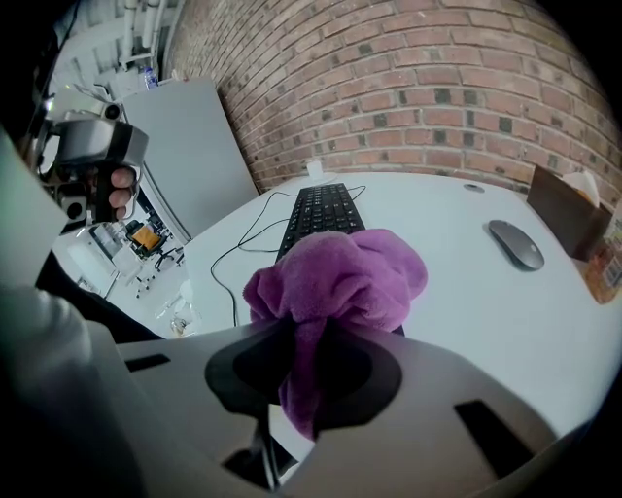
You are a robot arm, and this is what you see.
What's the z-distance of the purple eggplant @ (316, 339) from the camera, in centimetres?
purple eggplant not found
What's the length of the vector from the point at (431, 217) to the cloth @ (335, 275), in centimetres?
22.6 cm
